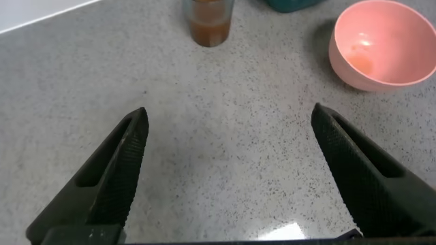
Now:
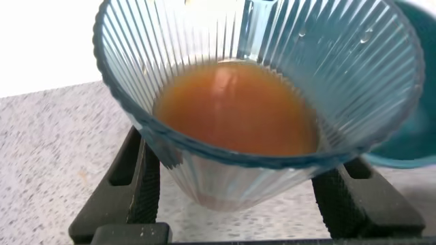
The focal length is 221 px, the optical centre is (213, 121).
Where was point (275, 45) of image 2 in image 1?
out of view
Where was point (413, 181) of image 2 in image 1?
[330, 17]
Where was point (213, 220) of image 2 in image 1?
[222, 48]
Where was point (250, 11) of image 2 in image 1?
out of view
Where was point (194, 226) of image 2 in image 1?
[212, 52]
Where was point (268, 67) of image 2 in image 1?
out of view
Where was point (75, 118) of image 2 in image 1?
[129, 11]
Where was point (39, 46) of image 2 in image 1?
out of view
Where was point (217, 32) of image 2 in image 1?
out of view
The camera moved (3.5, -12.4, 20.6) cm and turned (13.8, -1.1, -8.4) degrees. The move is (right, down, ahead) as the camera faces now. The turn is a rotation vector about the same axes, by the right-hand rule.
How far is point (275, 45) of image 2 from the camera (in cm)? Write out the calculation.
Match in image 1: out of view, so can't triangulate
Depth ≈ 12.4 cm
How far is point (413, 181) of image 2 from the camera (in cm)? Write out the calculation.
Match in image 1: (330, 17)
Lens distortion: small
Without the rotation = (330, 17) rotated by (-13.8, 1.1, 8.4) degrees = (337, 92)
Parallax in y = 92 - 181 = -89 px
Pixels from centre = 92 - 121 = -29 px
Depth = (focal length × move down - pixels from centre × move ahead) / parallax = (221 × (-12.4) - (-29) × 20.6) / (-89) = (-2740.4 - (-597.4)) / (-89) = -2143 / (-89) = 24.1 cm
